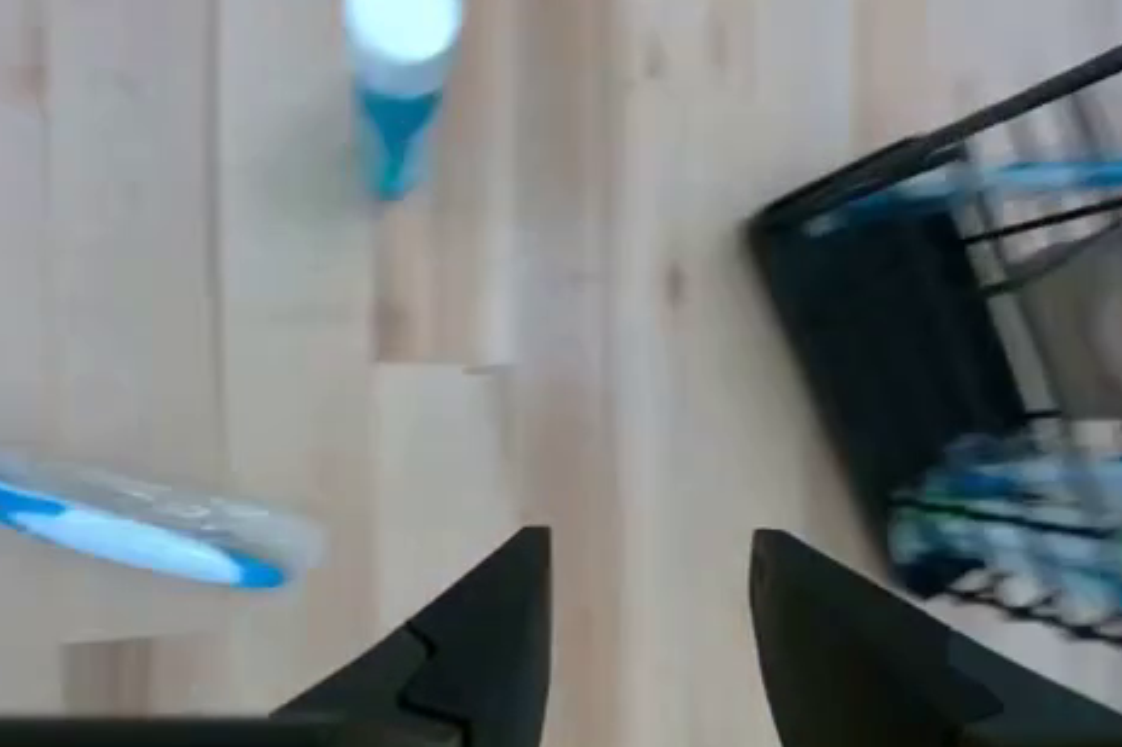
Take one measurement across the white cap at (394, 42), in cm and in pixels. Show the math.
True size ≈ 2.1 cm
Endpoints: (349, 42), (453, 42)
Apparent size = 453 − 349 = 104 px
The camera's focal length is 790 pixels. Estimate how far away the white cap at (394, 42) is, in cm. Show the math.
Distance from the camera = focal length × true size / apparent size = 790 × 2.1 / 104 = 16.0 cm
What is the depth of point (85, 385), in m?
0.22
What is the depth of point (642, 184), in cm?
26.8
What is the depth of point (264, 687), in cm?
23.6
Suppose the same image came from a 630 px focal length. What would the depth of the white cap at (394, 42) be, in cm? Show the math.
Distance from the camera = focal length × true size / apparent size = 630 × 2.1 / 104 = 12.7 cm
